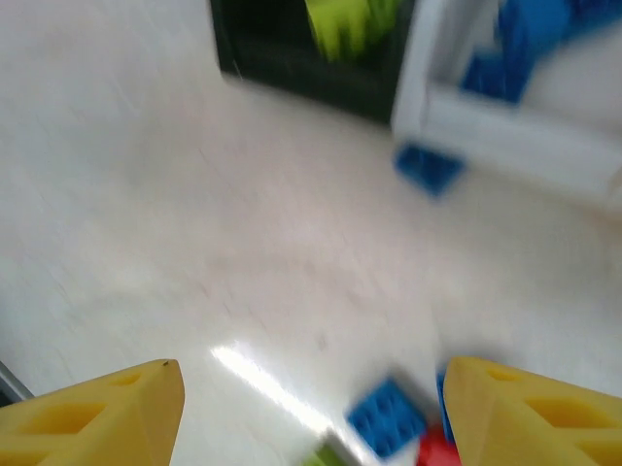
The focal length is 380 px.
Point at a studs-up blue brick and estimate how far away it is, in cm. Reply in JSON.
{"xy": [387, 421], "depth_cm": 20.3}
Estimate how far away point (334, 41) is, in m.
0.220
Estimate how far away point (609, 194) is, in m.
0.169
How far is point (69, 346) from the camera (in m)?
0.298
